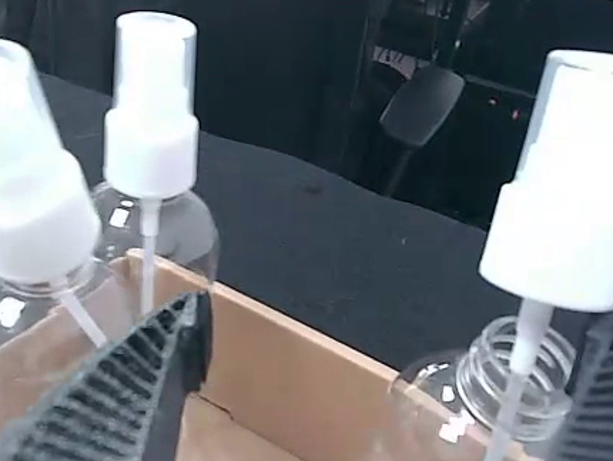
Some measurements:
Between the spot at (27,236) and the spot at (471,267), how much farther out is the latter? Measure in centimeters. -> 19.9cm
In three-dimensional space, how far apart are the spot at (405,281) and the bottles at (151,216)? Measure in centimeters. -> 16.3cm
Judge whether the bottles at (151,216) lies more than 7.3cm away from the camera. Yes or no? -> yes
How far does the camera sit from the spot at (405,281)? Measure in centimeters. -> 30.1cm
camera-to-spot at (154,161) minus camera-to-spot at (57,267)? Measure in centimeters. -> 3.1cm
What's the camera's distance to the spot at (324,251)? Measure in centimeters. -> 30.8cm
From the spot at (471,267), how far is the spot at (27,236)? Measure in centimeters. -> 23.8cm
